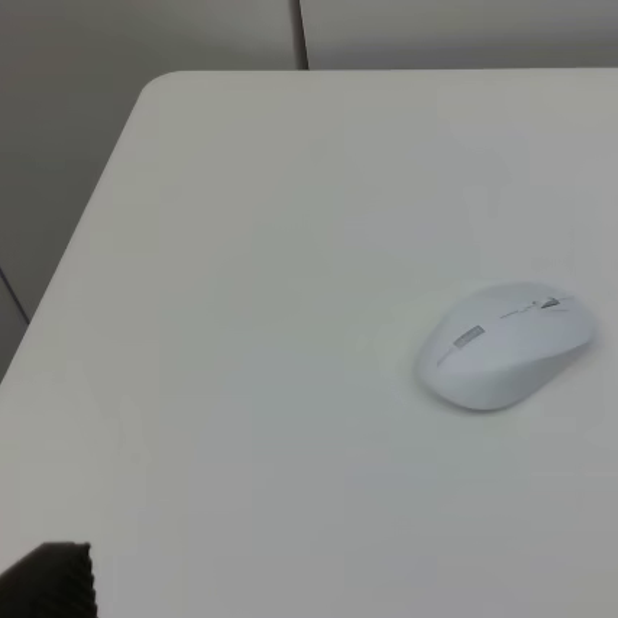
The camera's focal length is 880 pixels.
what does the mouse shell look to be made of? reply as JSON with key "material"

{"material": "plastic"}

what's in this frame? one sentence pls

A pale computer mouse sits on a white tabletop with rounded corners, with a dark object poking in at the bottom-left corner.

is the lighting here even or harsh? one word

Even

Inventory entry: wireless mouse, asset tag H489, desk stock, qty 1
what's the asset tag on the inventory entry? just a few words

Asset tag H489

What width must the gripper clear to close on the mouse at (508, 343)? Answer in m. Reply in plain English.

I'd say 0.064 m.

